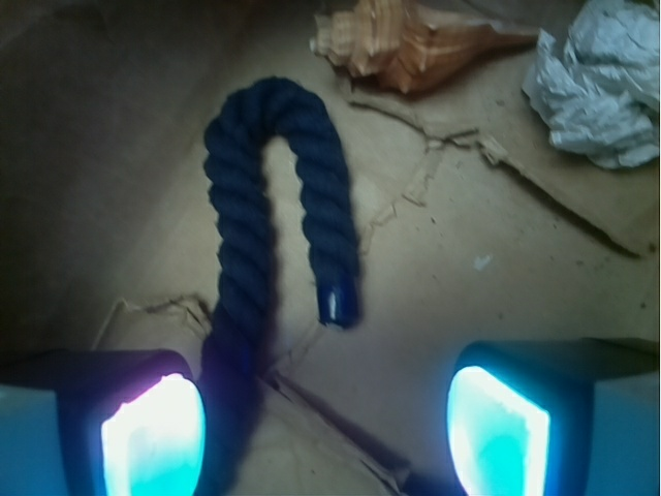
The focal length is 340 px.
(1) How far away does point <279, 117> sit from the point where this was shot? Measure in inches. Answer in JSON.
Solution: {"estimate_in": 4.6}
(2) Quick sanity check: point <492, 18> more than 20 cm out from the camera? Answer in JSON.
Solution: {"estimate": false}
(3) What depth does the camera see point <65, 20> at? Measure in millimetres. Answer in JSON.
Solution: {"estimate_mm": 85}
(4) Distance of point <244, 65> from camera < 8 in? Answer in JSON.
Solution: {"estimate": true}
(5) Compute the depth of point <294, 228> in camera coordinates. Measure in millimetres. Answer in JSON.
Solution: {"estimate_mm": 126}
